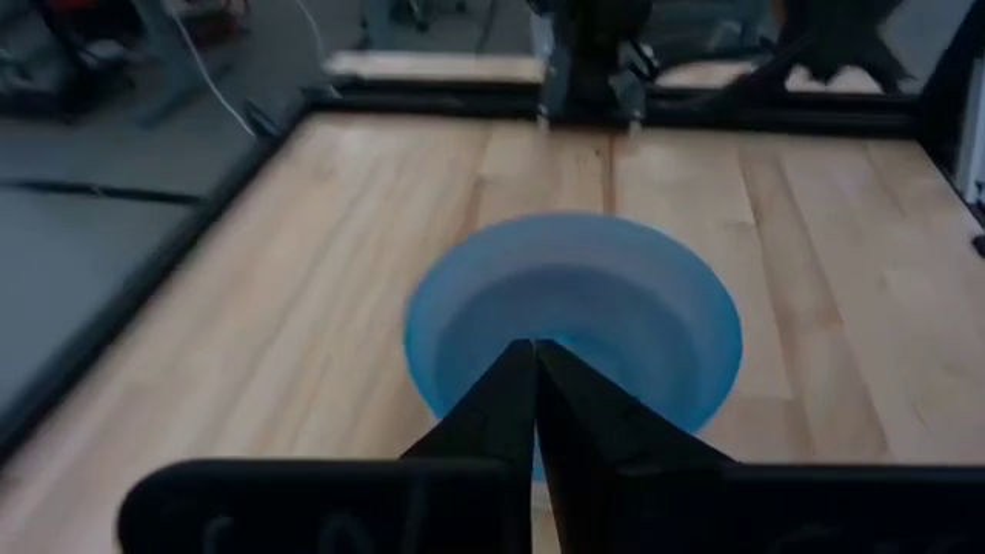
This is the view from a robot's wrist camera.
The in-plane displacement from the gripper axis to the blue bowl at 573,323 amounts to 4.1 centimeters right and 8.5 centimeters down.
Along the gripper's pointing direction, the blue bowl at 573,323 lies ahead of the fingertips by 20.8 centimeters.
